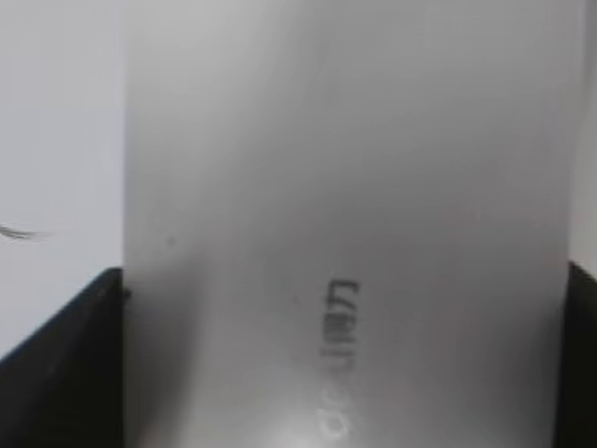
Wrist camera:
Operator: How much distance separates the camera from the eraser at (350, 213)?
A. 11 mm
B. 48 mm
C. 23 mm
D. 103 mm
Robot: D. 103 mm
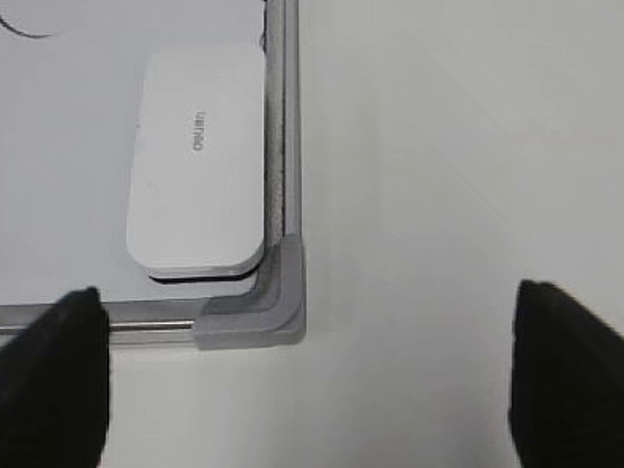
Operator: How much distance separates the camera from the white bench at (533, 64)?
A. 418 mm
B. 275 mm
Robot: A. 418 mm
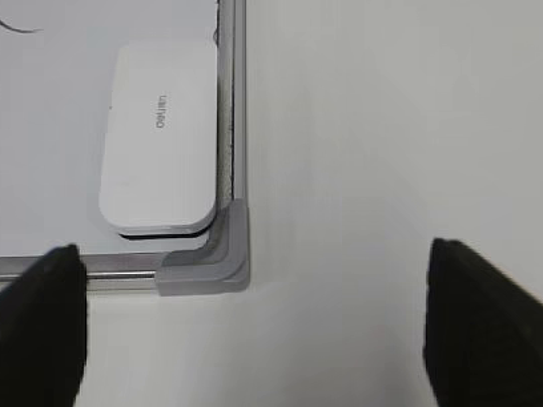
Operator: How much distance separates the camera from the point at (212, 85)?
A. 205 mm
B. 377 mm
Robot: B. 377 mm
